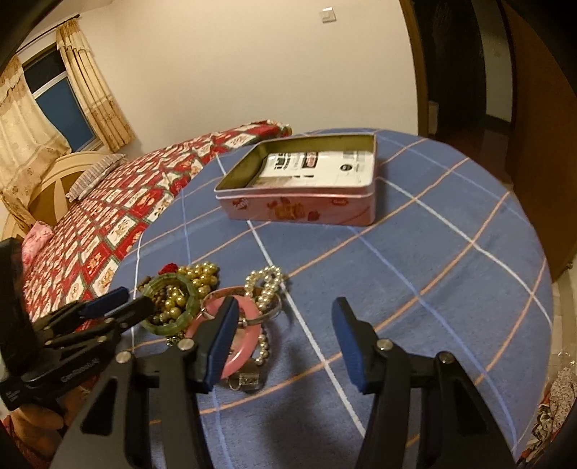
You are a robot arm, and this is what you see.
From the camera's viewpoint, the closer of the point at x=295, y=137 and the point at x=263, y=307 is the point at x=263, y=307.
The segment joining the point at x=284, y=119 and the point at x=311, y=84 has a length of 0.360 m.
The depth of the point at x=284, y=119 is 1.423 m.
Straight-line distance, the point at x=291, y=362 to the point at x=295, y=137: 0.315 m.
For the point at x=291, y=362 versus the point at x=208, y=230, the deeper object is the point at x=208, y=230.
